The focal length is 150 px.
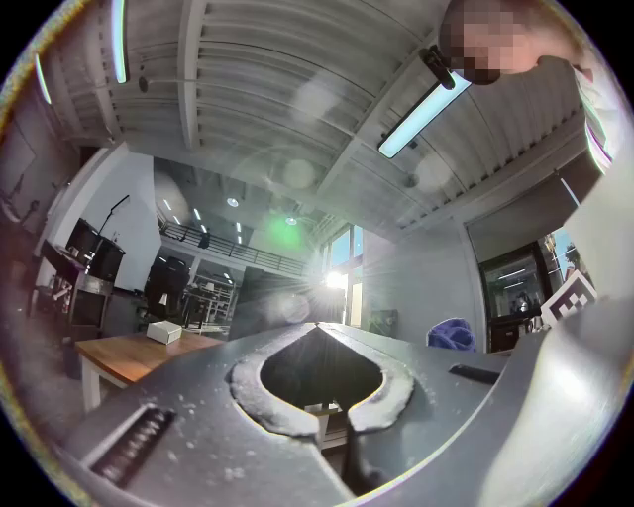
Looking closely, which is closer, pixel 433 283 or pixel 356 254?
pixel 433 283

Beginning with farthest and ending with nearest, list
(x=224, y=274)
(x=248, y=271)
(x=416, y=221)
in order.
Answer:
(x=224, y=274)
(x=416, y=221)
(x=248, y=271)

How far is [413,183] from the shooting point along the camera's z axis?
1438mm

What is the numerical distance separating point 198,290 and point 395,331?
416.1 cm

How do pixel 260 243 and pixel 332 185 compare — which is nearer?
pixel 332 185

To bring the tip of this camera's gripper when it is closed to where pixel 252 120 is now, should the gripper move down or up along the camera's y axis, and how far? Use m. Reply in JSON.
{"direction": "up", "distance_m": 1.596}

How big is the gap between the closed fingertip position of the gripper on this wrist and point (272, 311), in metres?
0.44

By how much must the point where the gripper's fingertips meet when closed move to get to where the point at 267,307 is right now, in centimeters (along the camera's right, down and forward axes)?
(-17.1, 15.0, 38.1)

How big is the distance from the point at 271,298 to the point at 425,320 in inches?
99.88

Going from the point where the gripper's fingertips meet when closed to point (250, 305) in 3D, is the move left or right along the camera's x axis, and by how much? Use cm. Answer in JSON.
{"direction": "left", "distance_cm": 22.9}

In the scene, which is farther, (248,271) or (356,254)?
(356,254)

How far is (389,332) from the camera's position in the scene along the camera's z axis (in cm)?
232.6

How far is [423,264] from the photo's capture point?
2.25 m

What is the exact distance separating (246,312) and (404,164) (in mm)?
2264

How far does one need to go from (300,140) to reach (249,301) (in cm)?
189.5

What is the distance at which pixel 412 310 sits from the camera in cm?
216.4

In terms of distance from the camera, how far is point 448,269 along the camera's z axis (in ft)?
5.95

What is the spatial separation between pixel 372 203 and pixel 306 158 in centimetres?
132.5

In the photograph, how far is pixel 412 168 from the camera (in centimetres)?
164.4

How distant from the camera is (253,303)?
1.566 feet

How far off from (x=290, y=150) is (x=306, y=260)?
241.06 inches

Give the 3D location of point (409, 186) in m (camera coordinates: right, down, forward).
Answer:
(1.107, -0.735, 1.483)

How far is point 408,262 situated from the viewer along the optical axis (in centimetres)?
254.5

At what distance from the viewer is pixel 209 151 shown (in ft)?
5.38

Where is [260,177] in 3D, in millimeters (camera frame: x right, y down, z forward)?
(-751, -1000, 1880)

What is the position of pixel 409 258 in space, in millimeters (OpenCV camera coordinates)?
(1811, 175, 2547)

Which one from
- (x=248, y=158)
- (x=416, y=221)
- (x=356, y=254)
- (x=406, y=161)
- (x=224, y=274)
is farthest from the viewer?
(x=224, y=274)
